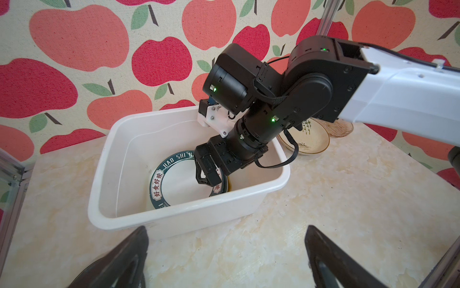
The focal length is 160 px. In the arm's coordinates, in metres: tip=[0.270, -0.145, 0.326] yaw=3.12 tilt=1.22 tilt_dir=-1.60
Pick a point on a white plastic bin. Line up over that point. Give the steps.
White plastic bin: pixel (174, 214)
Where the gripper would land: (223, 282)
Gap right in the picture ~ -0.072 m
Gap up in the picture ~ 0.060 m
Picture right, in the arm's axes = (cos(yaw), sin(yaw)) = (cos(3.12), sin(3.12)) = (-1.000, 0.022)
Picture up, in the arm's axes = (-sin(yaw), cos(yaw)) = (-0.022, -1.000)
Move = gap right * picture right + gap up * picture up = -0.072 * (-1.000, 0.022) + 0.060 * (-0.022, -1.000) = (0.071, -0.062) m
Target = tip + move = (0.270, -0.145) + (0.071, -0.062) = (0.341, -0.207) m
Distance to move = sqrt(0.071**2 + (-0.062)**2) = 0.094 m
Lined up already (within 0.02 m)? 0.094 >= 0.02, so no
